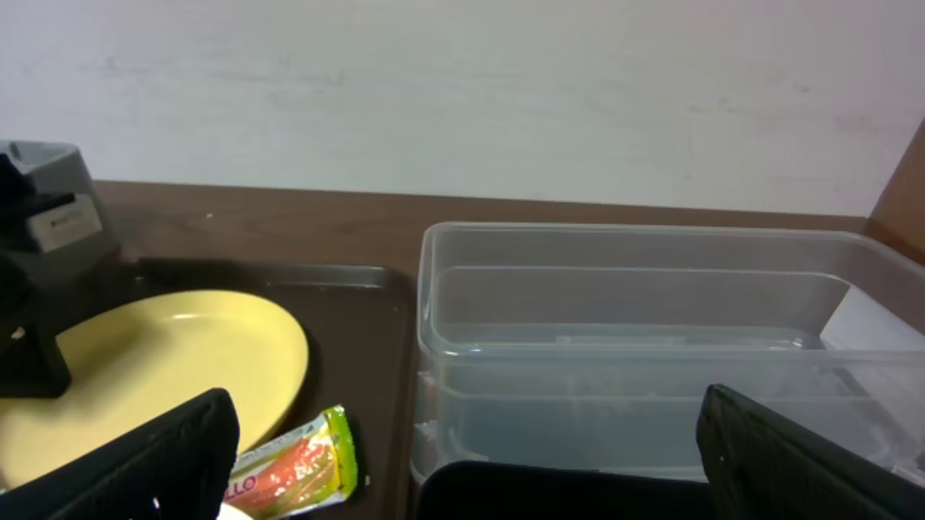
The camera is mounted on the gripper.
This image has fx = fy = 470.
How far apart are the jaw tips and the snack wrapper in cm? Round it. Use a full sentence.
The distance separating the snack wrapper from the fingertips is 20 cm.
The yellow plate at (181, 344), left or right of the fingertips, and how much in cm? Round it. Use a full sentence.
The left/right displacement of the yellow plate relative to the tool tip is 21 cm left.
Does the TCP fall short of the yellow plate after 30 cm along its heading?
No.
